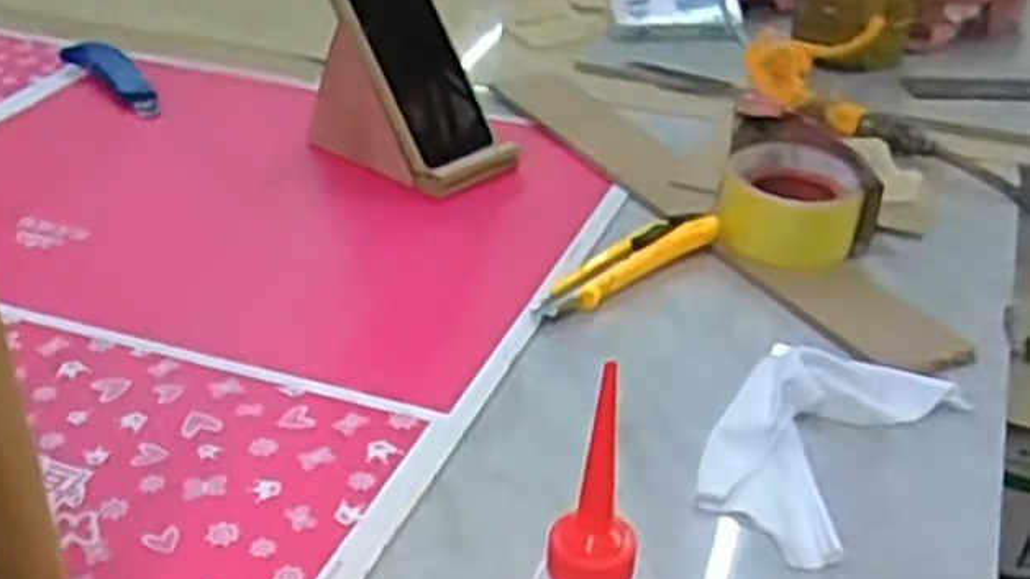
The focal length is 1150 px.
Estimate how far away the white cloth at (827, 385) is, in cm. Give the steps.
Edge pixels: (919, 374), (789, 566)
Actual span parallel to the image plane ≈ 12.0 cm
Span in the image = sqrt((919 - 789)^2 + (566 - 374)^2) = 232 px
Depth = focal length * actual span / span in the image = 1150 * 12.0 / 232 = 59.5 cm
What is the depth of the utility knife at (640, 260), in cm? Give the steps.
Edge pixels: (538, 312), (717, 216)
Actual span parallel to the image plane ≈ 13.0 cm
Span in the image = sqrt((717 - 538)^2 + (312 - 216)^2) = 203 px
Depth = focal length * actual span / span in the image = 1150 * 13.0 / 203 = 73.6 cm
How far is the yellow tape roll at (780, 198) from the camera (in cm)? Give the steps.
Edge pixels: (715, 204), (862, 204)
Actual span parallel to the image plane ≈ 9.9 cm
Span in the image = 862 - 715 = 147 px
Depth = focal length * actual span / span in the image = 1150 * 9.9 / 147 = 77.4 cm
